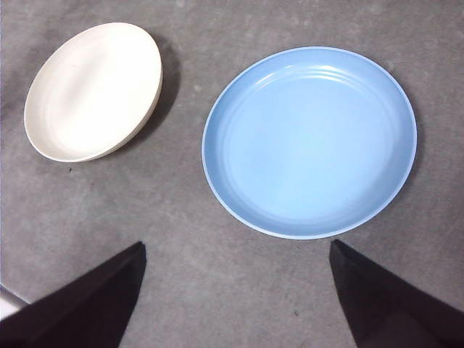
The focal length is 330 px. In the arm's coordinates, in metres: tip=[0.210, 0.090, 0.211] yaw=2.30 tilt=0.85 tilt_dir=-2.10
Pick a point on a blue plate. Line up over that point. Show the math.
Blue plate: at (308, 146)
Where the gripper would land: (308, 293)
Offset right in the image ~ 0.012 m
Offset up in the image ~ 0.137 m
Image right, in the arm's axes = (cos(yaw), sin(yaw)) = (cos(2.30), sin(2.30)) = (-0.666, 0.746)
Image up, in the arm's axes = (-sin(yaw), cos(yaw)) = (-0.746, -0.666)
Move = offset right * image right + offset up * image up = 0.012 * (-0.666, 0.746) + 0.137 * (-0.746, -0.666) = (-0.110, -0.082) m
Target = tip + move = (0.210, 0.090) + (-0.110, -0.082) = (0.100, 0.008) m
Length of the move = sqrt((-0.110)**2 + (-0.082)**2) = 0.137 m
Lined up already (within 0.02 m)? 0.137 >= 0.02, so no
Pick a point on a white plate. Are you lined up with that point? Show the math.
White plate: at (92, 97)
Where the gripper would land: (308, 293)
Offset right in the image ~ -0.257 m
Offset up in the image ~ 0.243 m
Image right, in the arm's axes = (cos(yaw), sin(yaw)) = (cos(2.30), sin(2.30)) = (-0.666, 0.746)
Image up, in the arm's axes = (-sin(yaw), cos(yaw)) = (-0.746, -0.666)
Move = offset right * image right + offset up * image up = -0.257 * (-0.666, 0.746) + 0.243 * (-0.746, -0.666) = (-0.010, -0.354) m
Target = tip + move = (0.210, 0.090) + (-0.010, -0.354) = (0.200, -0.264) m
Length of the move = sqrt((-0.010)**2 + (-0.354)**2) = 0.354 m
Lined up (within 0.02 m)? 0.354 >= 0.02, so no
